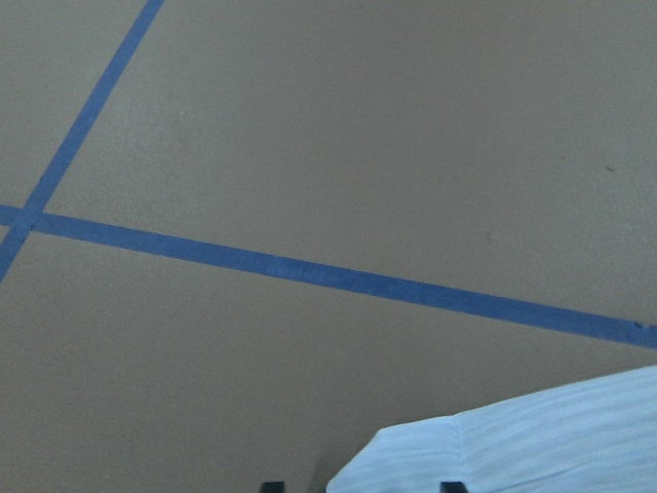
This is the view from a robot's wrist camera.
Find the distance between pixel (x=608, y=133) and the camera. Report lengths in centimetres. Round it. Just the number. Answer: 23
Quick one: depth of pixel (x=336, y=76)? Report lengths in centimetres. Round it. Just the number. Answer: 26
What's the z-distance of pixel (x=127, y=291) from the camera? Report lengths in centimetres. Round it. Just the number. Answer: 20
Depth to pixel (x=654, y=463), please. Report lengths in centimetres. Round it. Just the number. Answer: 16
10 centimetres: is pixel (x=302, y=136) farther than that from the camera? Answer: Yes
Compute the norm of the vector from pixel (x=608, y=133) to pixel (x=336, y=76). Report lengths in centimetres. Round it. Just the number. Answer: 14
